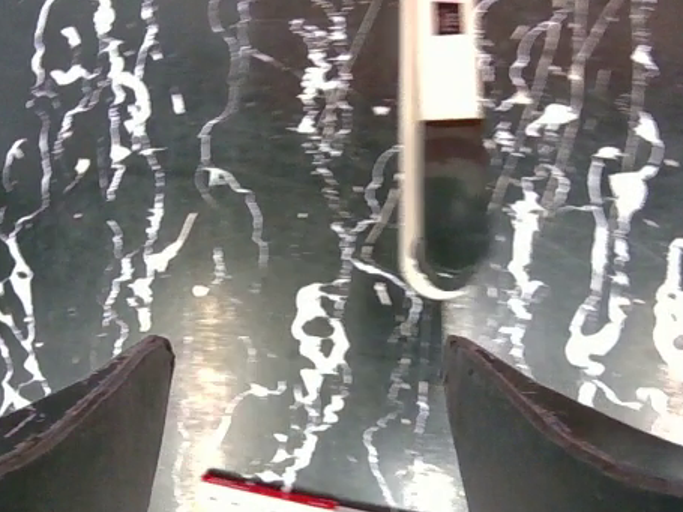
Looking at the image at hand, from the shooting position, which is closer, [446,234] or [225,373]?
[446,234]

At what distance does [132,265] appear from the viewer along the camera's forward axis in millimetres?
297

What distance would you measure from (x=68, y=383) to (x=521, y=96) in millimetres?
269

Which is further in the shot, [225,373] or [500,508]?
[225,373]

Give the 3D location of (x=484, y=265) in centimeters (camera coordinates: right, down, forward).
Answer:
(6.8, 0.4, 28.4)

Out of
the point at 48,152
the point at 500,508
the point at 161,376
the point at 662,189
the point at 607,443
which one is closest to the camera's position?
the point at 607,443

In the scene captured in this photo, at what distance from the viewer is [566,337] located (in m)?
0.280

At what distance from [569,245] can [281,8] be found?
0.598ft

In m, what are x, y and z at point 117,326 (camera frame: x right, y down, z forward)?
(-0.115, 0.036, 0.296)

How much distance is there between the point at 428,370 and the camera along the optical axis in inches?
11.20

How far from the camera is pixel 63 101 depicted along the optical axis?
0.993 ft

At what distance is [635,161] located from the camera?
0.281 meters

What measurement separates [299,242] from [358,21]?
0.112m

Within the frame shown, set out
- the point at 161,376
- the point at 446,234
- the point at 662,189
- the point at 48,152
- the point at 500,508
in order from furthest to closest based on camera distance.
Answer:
the point at 48,152
the point at 662,189
the point at 446,234
the point at 161,376
the point at 500,508

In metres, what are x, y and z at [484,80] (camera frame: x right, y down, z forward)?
(0.068, -0.084, 0.288)

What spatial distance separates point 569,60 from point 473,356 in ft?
0.691

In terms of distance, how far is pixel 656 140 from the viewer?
0.921 ft

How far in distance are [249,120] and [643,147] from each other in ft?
0.616

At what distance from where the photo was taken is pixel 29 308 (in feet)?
0.984

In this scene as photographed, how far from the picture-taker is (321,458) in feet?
0.940

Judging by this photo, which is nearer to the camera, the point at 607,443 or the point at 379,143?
the point at 607,443

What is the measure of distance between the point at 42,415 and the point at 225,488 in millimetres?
208

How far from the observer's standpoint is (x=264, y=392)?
11.40 inches
